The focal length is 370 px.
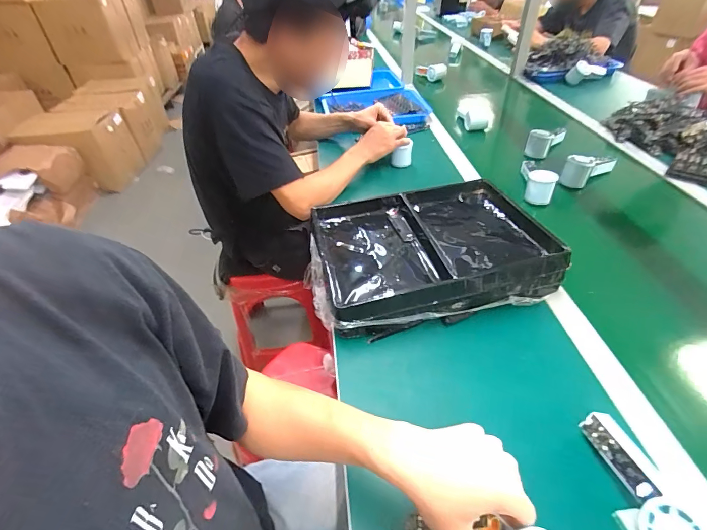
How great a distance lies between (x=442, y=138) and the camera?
1115mm

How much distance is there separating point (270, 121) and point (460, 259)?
464mm

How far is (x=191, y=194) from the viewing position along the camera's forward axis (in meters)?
2.673

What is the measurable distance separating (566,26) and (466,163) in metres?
1.415

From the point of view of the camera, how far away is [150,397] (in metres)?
0.245

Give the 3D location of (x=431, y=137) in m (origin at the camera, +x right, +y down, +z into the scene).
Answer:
(0.225, -0.371, 1.084)

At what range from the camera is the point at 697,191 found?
2.722 ft

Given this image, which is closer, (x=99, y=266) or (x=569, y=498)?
(x=99, y=266)

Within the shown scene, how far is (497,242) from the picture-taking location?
0.653m

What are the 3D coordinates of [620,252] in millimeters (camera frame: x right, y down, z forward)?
(578, -27, 811)

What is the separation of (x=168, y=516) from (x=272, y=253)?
888mm

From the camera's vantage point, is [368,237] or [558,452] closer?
[558,452]

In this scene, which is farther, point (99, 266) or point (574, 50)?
point (574, 50)

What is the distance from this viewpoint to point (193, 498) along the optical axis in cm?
26.7

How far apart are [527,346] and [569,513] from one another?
20.1 cm

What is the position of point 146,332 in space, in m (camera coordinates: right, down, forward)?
(-0.146, 0.048, 0.264)

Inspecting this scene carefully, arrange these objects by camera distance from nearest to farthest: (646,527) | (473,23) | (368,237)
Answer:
(646,527), (368,237), (473,23)

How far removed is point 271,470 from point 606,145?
1.142 metres

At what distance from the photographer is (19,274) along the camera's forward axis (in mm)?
208

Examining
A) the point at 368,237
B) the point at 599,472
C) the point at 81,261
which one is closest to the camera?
the point at 81,261

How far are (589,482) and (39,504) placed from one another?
1.617ft

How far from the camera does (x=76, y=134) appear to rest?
2248 millimetres

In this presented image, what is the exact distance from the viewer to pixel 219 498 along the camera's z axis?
0.990ft
